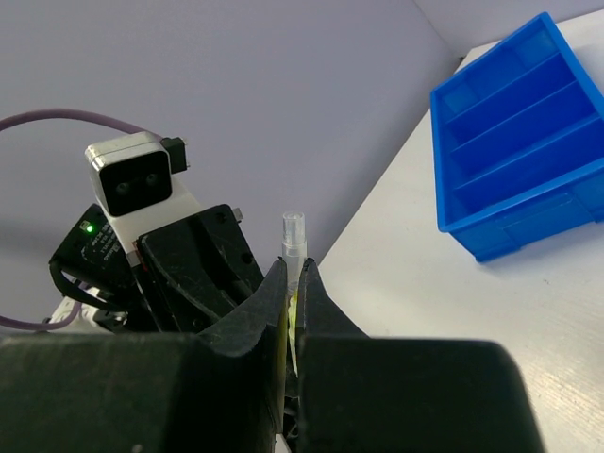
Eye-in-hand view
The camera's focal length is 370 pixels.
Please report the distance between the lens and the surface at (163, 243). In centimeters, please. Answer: 21.2
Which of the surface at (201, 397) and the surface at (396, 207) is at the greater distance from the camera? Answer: surface at (396, 207)
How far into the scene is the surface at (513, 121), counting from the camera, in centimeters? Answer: 49.5
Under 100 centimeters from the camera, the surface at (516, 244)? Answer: yes
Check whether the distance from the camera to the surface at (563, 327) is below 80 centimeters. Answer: yes
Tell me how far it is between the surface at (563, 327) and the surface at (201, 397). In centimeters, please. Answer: 41.7
